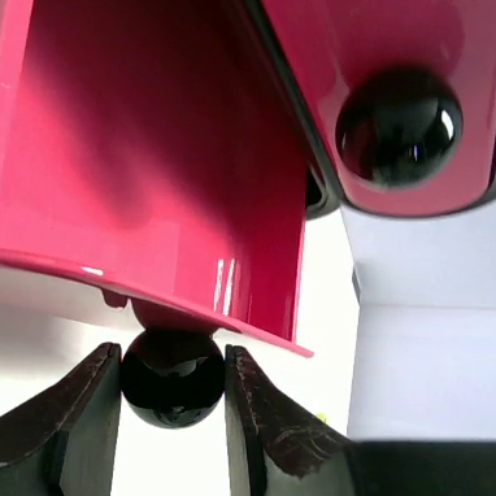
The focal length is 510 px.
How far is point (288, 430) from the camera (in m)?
0.084
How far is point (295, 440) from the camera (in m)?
0.079
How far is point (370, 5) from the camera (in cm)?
11.1
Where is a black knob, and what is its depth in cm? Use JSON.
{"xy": [401, 121], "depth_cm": 12.8}
